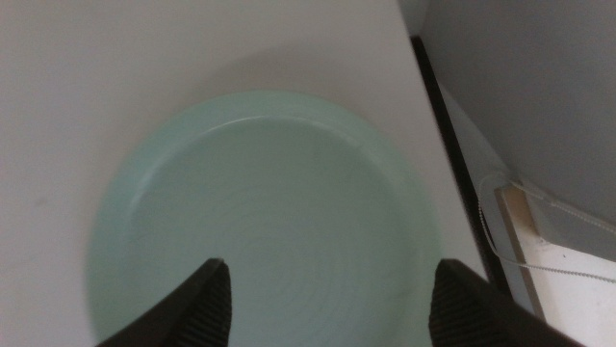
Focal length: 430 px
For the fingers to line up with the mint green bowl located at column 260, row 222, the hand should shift 1.3 inches to the left.
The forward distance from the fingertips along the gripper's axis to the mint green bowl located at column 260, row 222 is 4.4 inches.
